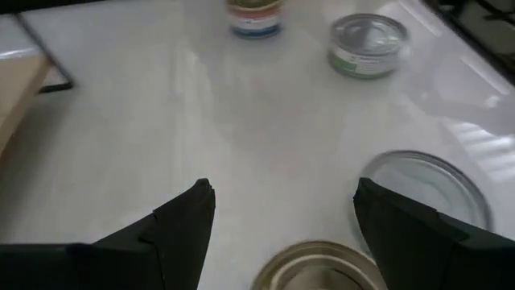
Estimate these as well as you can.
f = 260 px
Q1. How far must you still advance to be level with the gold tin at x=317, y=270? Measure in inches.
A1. 0.8 inches

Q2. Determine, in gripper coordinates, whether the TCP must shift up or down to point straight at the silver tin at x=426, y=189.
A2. Down

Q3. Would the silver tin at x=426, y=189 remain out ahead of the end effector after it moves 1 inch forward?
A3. Yes

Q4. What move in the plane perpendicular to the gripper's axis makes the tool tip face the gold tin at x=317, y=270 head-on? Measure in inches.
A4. Right 0.9 inches, then down 2.4 inches

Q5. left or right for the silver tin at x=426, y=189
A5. Right

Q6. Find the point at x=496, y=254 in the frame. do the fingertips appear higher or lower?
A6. Higher

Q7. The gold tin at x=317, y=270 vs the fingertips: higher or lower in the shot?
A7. Lower

